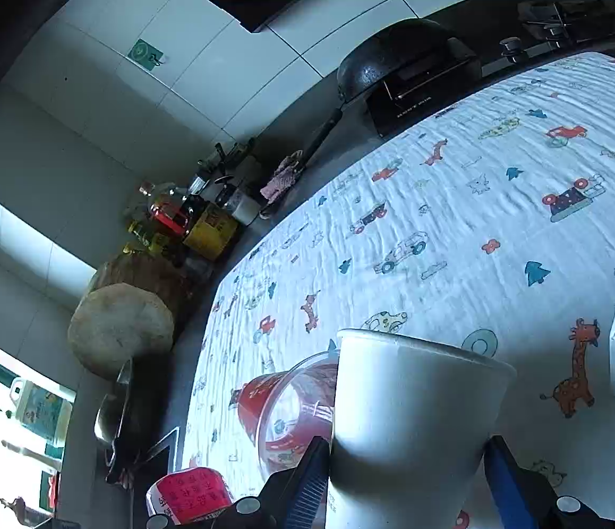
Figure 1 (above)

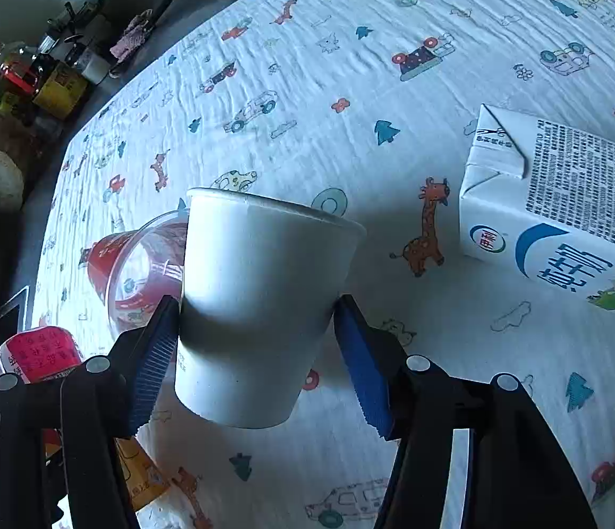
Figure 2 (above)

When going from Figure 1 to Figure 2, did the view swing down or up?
down
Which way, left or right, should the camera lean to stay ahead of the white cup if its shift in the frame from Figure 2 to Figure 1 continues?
right
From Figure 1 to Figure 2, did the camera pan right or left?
right
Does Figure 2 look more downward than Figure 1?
yes
